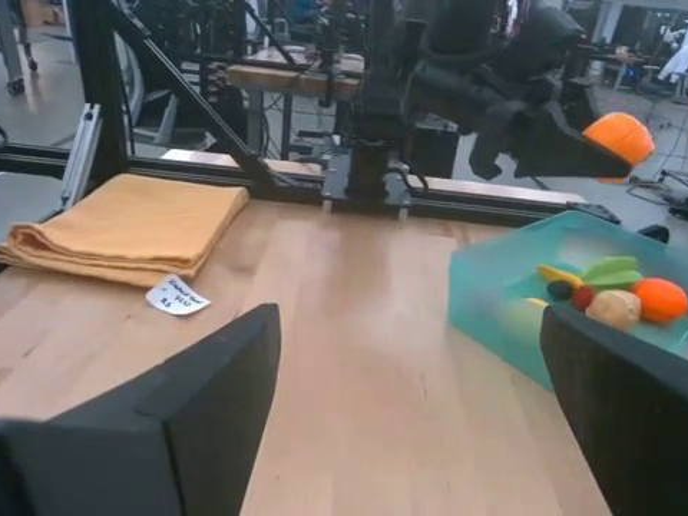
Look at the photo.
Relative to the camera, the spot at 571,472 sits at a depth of 31 cm.
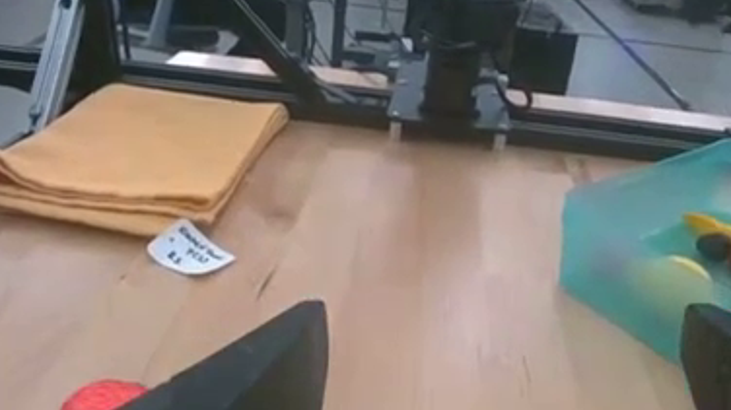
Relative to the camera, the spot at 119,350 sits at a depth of 35 cm.
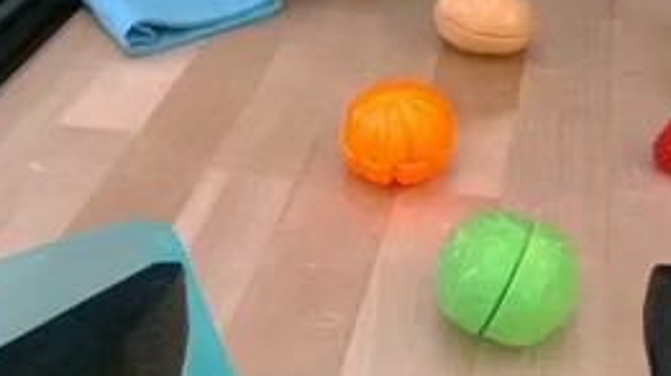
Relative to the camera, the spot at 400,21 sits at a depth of 50 cm.
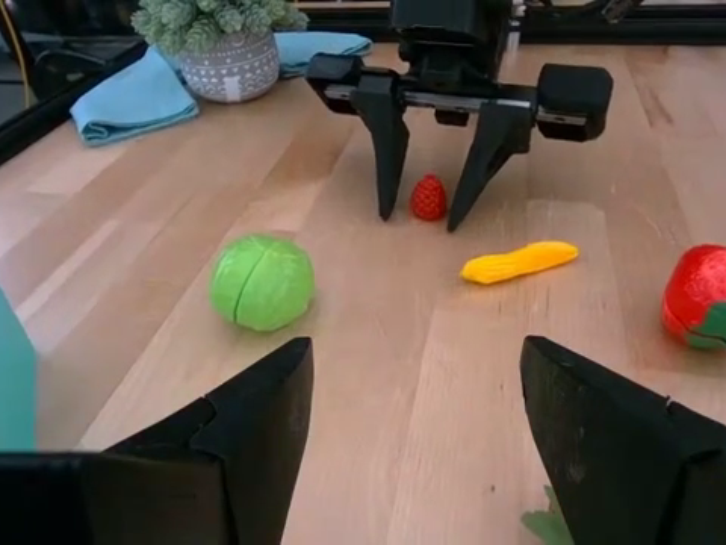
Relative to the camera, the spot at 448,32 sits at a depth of 26 cm.
